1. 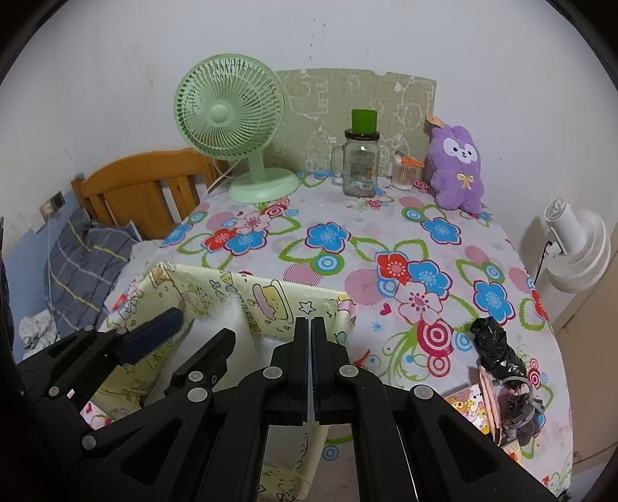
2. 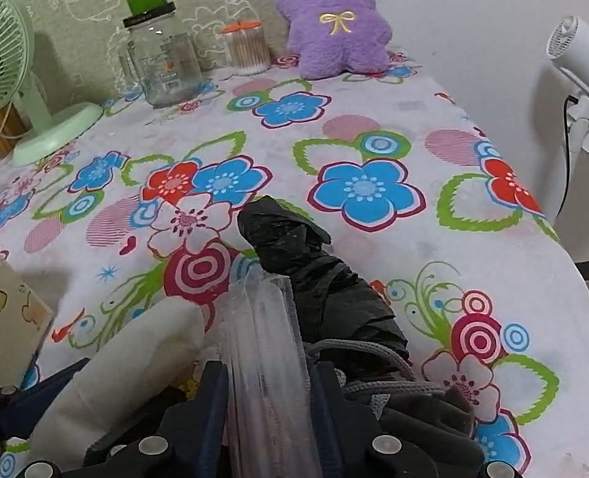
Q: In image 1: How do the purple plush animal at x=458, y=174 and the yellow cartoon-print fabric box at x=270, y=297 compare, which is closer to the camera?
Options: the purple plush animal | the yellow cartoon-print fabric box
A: the yellow cartoon-print fabric box
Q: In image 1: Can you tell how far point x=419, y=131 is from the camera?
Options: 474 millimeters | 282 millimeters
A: 474 millimeters
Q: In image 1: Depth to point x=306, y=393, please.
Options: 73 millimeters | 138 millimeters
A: 73 millimeters
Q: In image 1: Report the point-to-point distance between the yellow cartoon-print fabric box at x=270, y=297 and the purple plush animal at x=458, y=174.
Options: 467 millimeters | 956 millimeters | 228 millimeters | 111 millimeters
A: 467 millimeters
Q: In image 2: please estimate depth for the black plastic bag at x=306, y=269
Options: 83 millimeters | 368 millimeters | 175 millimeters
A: 175 millimeters
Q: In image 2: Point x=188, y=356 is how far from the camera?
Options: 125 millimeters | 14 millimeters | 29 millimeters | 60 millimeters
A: 125 millimeters
